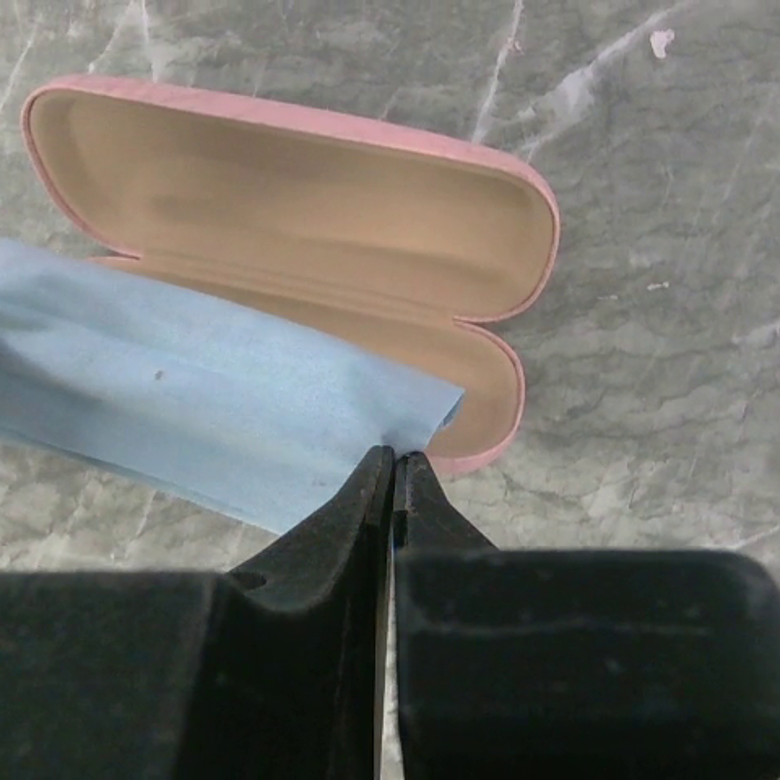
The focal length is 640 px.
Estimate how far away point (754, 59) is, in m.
0.212
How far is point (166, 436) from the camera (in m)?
0.163
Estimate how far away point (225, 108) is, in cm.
17.0
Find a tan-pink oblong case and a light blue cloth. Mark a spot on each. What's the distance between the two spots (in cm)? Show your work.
Tan-pink oblong case: pixel (387, 236), depth: about 20.2 cm
Light blue cloth: pixel (210, 398), depth: about 15.6 cm
Difference across the image: about 6.5 cm
Depth difference = 20.2 - 15.6 = 4.6 cm
Total distance = sqrt(difference across the image^2 + depth difference^2) = sqrt(6.5^2 + 4.6^2) = 8.0 cm
